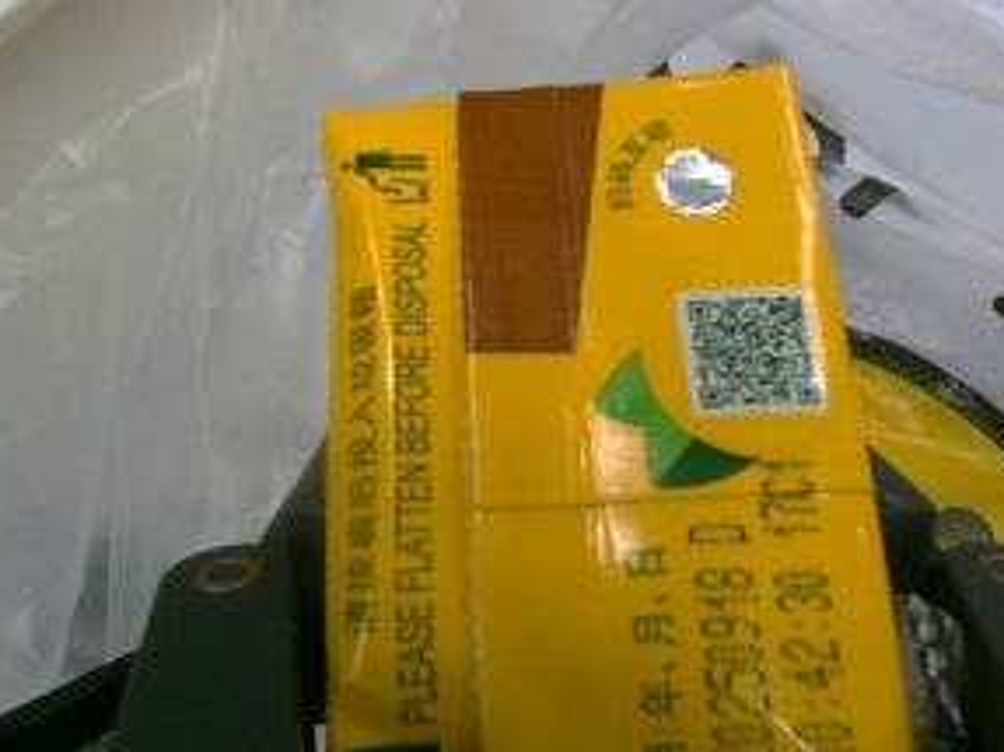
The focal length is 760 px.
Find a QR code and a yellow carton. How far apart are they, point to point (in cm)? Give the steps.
QR code: at (750, 330), depth ~ 7.1 cm
Yellow carton: at (613, 666), depth ~ 6.5 cm
Difference in the image plane ~ 3.2 cm
Depth difference = 7.1 - 6.5 = 0.6 cm
Total distance = sqrt(difference in the image plane**2 + depth difference**2) = sqrt(3.2**2 + 0.6**2) = 3.3 cm
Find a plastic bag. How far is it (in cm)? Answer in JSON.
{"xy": [57, 382], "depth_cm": 11.5}
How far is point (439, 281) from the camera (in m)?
0.07
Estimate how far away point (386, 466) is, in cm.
7.1
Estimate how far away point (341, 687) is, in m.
0.07
